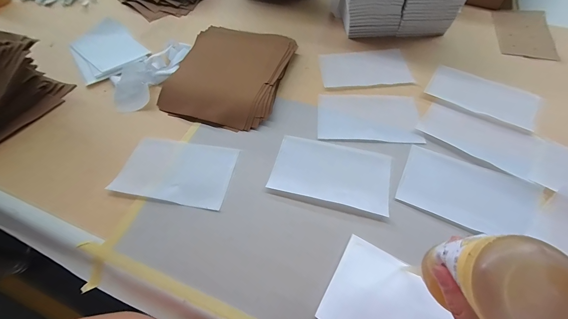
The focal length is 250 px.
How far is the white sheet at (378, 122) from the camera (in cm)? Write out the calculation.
Endpoints: (317, 115), (418, 120)
True size ≈ 18.1 cm
Size in the image = √((418 − 317)² + (120 − 115)²) = 101 px
Depth = focal length × true size / size in the image = 250 × 18.1 / 101 = 44.8 cm
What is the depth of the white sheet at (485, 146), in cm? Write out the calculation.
Endpoints: (420, 119), (534, 159)
True size ≈ 20.3 cm
Size in the image = √((534 − 420)² + (159 − 119)²) = 121 px
Depth = focal length × true size / size in the image = 250 × 20.3 / 121 = 41.9 cm
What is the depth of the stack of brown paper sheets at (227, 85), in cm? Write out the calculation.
Endpoints: (163, 82), (271, 112)
True size ≈ 22.6 cm
Size in the image = √((271 − 163)² + (112 − 82)²) = 112 px
Depth = focal length × true size / size in the image = 250 × 22.6 / 112 = 50.4 cm
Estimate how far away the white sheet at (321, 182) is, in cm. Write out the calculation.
Endpoints: (275, 159), (389, 187)
True size ≈ 18.7 cm
Size in the image = √((389 − 275)² + (187 − 159)²) = 117 px
Depth = focal length × true size / size in the image = 250 × 18.7 / 117 = 40.0 cm
